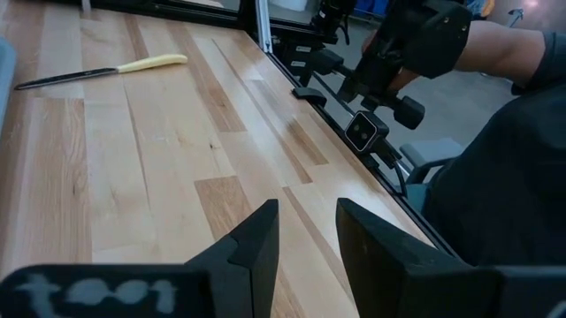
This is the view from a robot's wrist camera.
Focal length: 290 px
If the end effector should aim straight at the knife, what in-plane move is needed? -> left 188mm, then up 55mm
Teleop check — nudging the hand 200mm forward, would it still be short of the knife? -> yep
